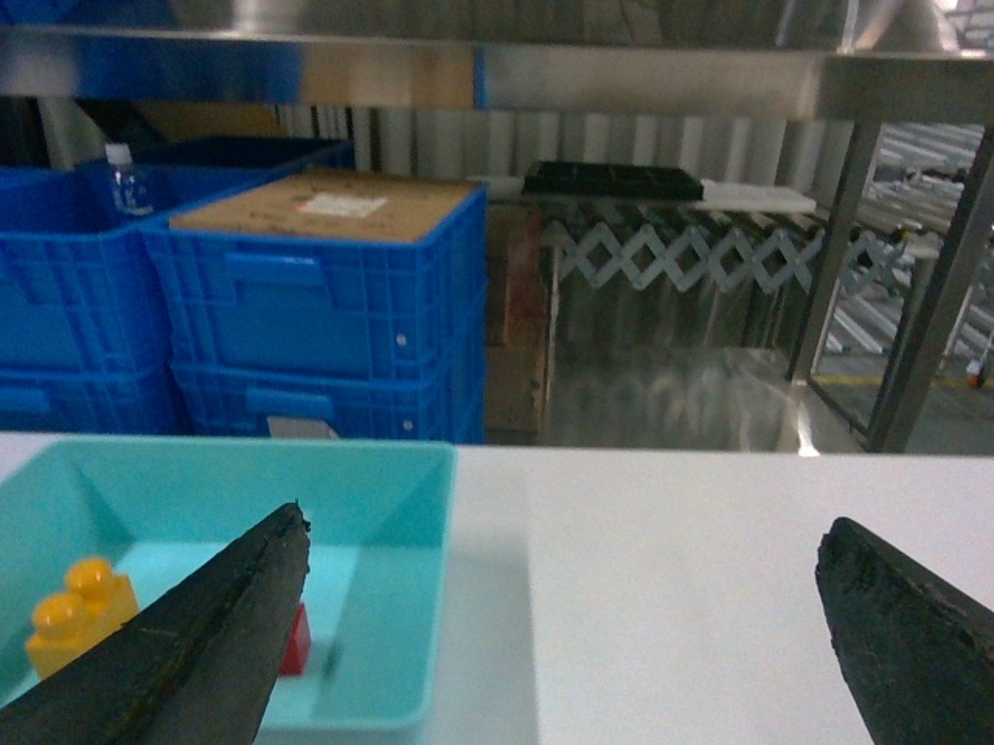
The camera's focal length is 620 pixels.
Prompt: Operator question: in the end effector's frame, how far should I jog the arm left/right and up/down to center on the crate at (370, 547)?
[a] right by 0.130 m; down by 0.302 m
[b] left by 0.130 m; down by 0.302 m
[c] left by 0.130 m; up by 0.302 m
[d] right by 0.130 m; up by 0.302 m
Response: [b]

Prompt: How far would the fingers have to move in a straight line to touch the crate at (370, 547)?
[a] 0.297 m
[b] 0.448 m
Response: [b]

